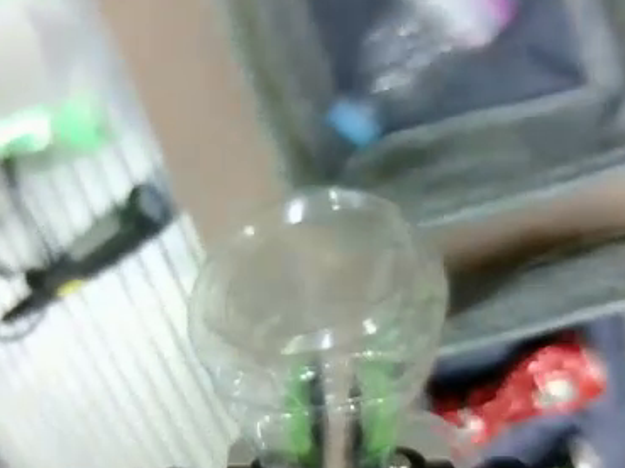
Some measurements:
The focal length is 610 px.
Q: What distance is point (414, 146) from the camera at? Reply in plain English.
A: The depth at point (414, 146) is 0.388 m.
Q: Which is the far one, point (132, 34) or point (46, 4)? Reply in plain English.
A: Measured from the camera, the farther of point (132, 34) and point (46, 4) is point (46, 4).
Q: In this photo, does point (176, 436) lie less than 2 m from the point the shot was taken from? True or false?
A: True.
Q: Where along the depth axis is point (39, 314), counting from the camera? Reply in plain English.
A: Measured from the camera, point (39, 314) is 0.688 m away.
Q: Estimate, in the real 3D scene, the distance from point (46, 4) to point (620, 299). Reply in plain English.
A: The distance of point (46, 4) from point (620, 299) is about 0.546 m.
Q: Can you tell if point (39, 65) is more than 0.7 m away from the camera? True or false?
A: False.
